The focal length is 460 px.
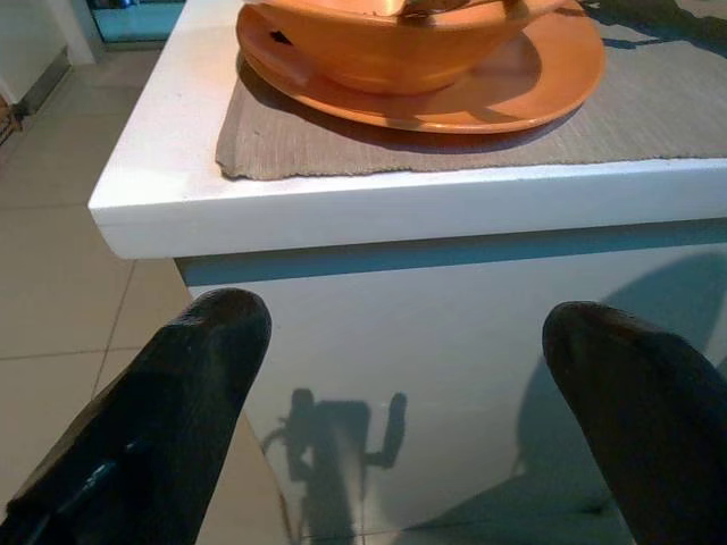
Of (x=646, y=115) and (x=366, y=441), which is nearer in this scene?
(x=646, y=115)

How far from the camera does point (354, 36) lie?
187 mm

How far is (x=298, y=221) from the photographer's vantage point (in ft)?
0.687

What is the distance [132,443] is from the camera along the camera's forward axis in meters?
0.057

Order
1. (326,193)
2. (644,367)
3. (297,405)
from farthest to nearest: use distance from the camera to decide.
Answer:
1. (297,405)
2. (326,193)
3. (644,367)

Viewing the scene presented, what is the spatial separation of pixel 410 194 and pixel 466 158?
34 mm

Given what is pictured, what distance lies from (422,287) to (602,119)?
0.133 m

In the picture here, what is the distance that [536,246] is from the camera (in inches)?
10.13

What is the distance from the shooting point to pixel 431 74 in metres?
0.217

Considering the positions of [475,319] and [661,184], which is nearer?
[661,184]

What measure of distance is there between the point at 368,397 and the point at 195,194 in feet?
0.827

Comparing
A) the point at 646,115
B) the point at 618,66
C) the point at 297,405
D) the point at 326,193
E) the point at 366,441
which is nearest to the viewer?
the point at 326,193

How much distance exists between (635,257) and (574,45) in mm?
138

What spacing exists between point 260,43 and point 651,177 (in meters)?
0.220

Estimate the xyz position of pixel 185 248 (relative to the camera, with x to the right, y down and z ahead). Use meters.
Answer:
(-0.083, -0.011, 0.212)

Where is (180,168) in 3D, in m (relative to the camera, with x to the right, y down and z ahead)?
(-0.085, -0.047, 0.209)

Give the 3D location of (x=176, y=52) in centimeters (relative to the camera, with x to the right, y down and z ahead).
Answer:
(-12.3, -14.2, 29.6)

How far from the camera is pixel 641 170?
0.214 m

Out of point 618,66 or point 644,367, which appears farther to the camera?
point 618,66

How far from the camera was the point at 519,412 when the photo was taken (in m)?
0.450

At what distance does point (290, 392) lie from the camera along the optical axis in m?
0.371

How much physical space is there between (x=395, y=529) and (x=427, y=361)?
61.9cm

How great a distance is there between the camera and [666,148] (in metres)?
0.226
